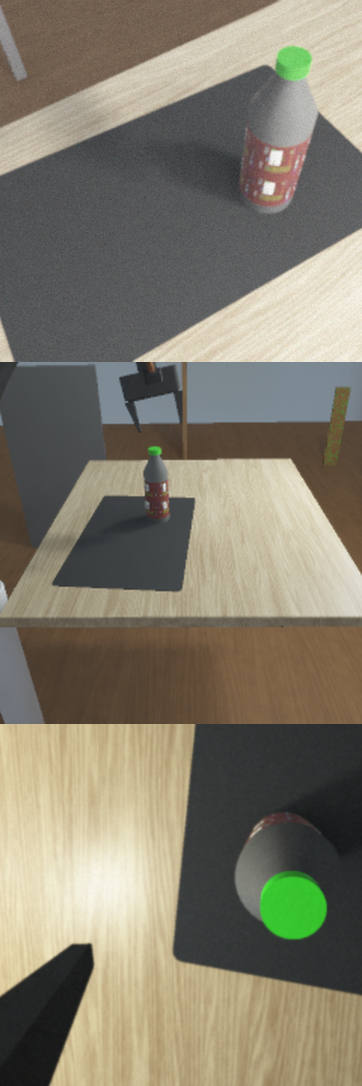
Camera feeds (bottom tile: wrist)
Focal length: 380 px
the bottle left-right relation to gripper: Right
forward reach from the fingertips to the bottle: 2 inches
